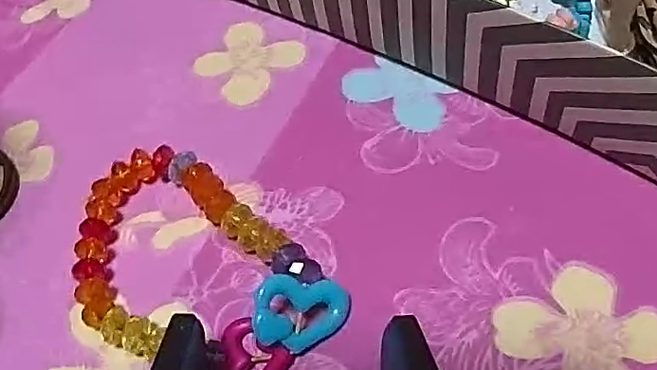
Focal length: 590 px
The way the striped box at <586, 91> must go, vertically in the frame, to land at the blue heart charm is down.
For the blue heart charm to get to the striped box at <586, 91>, it must be dragged across the image to the right.
